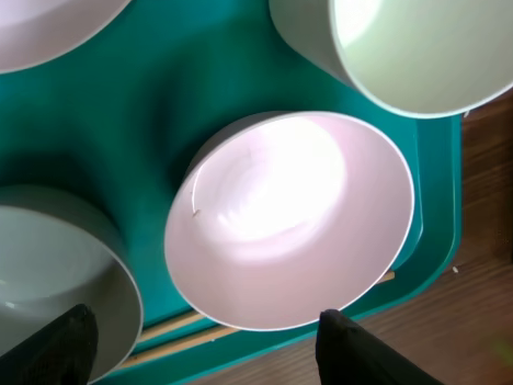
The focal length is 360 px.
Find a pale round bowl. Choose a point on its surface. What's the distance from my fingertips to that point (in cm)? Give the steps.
Where the fingertips would meet: pixel (204, 323), depth ≈ 9.5 cm
Pale round bowl: pixel (288, 224), depth ≈ 21.6 cm
Forward = object depth - fingertip depth = 21.6 - 9.5 = 12.1 cm
Right of the fingertips ≈ 5.0 cm
Down from the fingertips ≈ -1.7 cm
Distance = √(forward² + right² + down²) = √(12.1² + 5.0² + (-1.7)²) = 13.2 cm
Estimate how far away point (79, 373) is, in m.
0.084
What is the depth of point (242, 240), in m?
0.215
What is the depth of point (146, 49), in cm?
16.5
